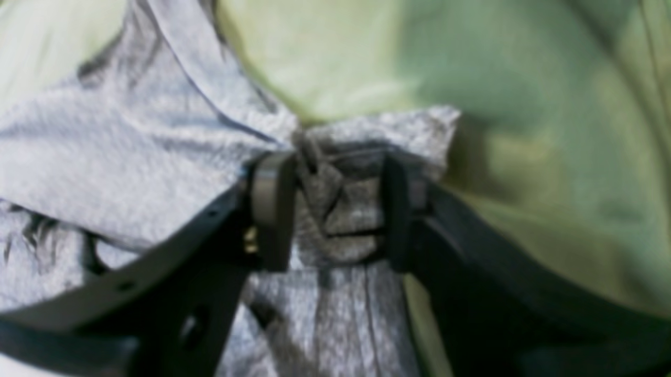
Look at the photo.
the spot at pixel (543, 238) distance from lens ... 11.5 centimetres
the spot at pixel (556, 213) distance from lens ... 11.6 centimetres
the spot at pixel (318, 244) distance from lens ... 11.8 centimetres
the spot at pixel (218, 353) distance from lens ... 7.9 centimetres
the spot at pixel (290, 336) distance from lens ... 13.4 centimetres
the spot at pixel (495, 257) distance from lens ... 6.1 centimetres
